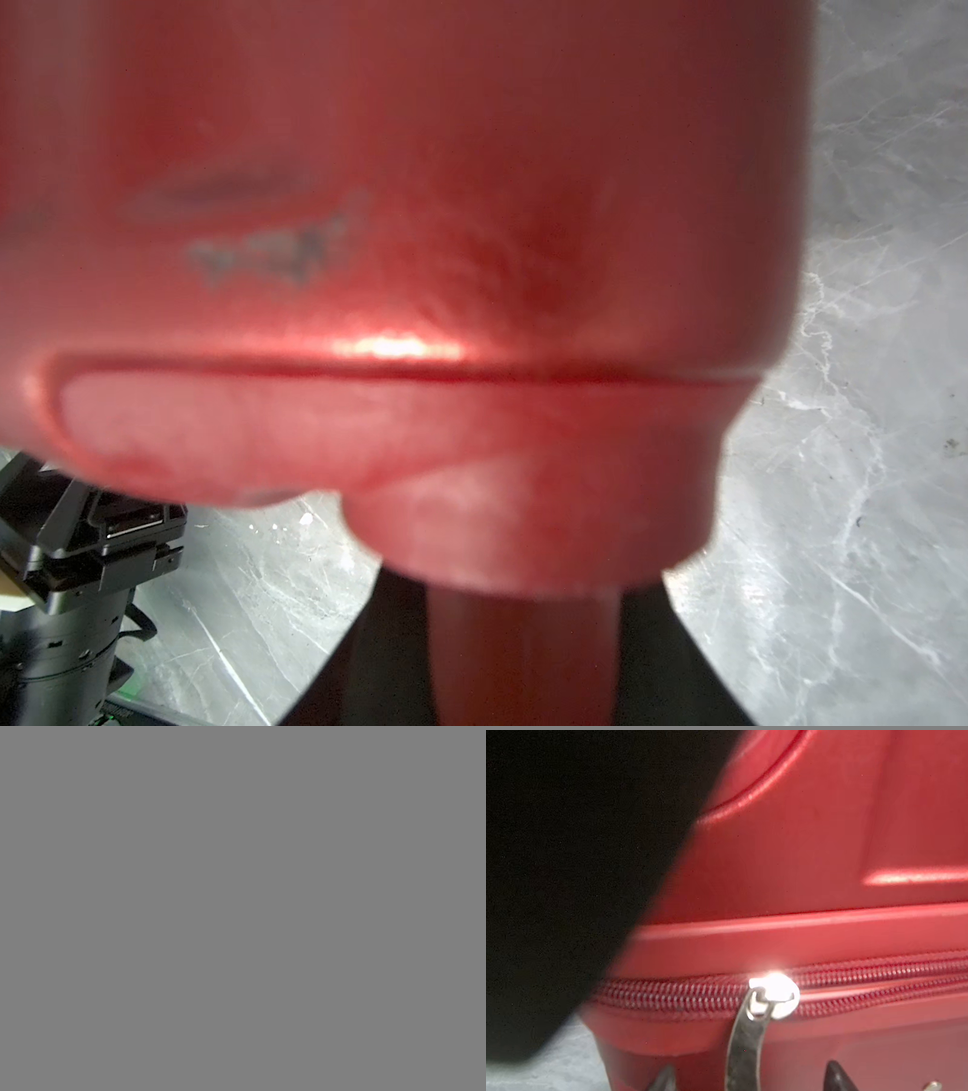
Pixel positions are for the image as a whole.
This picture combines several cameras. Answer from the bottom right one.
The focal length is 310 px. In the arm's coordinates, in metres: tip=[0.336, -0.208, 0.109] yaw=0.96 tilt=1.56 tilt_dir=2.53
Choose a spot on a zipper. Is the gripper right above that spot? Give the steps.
Zipper: at (953, 971)
Spot straight below the gripper: (750, 1075)
Error right in the picture ≈ 0.064 m
Error up in the picture ≈ 0.019 m
Picture right, in the arm's axes = (cos(yaw), sin(yaw)) = (cos(0.96), sin(0.96)) = (0.574, 0.819)
Picture up, in the arm's axes = (-sin(yaw), cos(yaw)) = (-0.819, 0.574)
Move = error right × picture right + error up × picture up = 0.064 × (0.574, 0.819) + 0.019 × (-0.819, 0.574) = (0.021, 0.063) m
New position = tip + move = (0.336, -0.208) + (0.021, 0.063) = (0.357, -0.145) m
Distance to move = √(0.021² + 0.063²) = 0.066 m
Lined up (within 0.02 m)? 0.066 ≥ 0.02, so no
